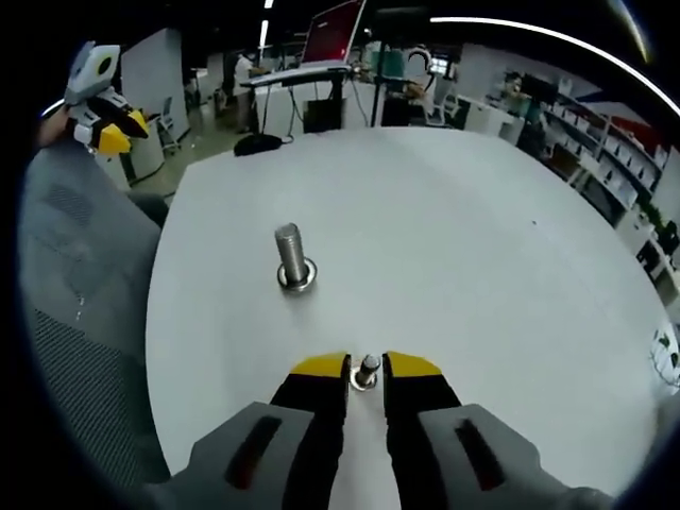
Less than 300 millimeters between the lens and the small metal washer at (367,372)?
Yes.
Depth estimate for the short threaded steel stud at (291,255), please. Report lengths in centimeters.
Its depth is about 16.9 centimeters.
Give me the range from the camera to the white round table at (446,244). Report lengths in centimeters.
Looks like 25.9 centimeters.
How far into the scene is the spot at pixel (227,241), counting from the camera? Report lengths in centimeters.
Somewhere near 23.9 centimeters.
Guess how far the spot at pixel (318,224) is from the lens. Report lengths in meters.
Estimated at 0.267 meters.
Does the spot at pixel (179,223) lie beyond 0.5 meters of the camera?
No.
